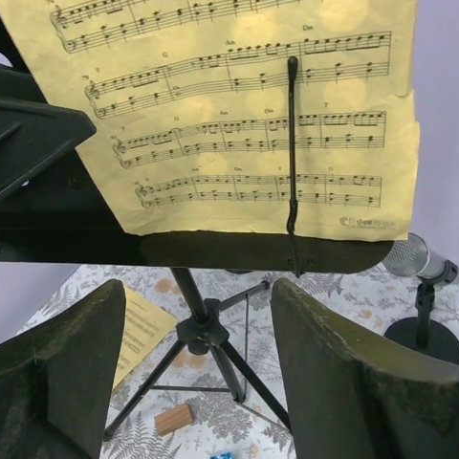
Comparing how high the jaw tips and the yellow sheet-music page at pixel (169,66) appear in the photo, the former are lower.
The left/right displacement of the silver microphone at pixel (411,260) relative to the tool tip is 22.0 cm right.
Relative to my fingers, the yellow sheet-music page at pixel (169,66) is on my left.
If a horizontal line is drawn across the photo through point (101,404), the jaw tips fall above it.
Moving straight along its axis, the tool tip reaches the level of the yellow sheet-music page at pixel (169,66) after 13.9 cm.
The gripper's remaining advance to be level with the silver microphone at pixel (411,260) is 17.1 cm.
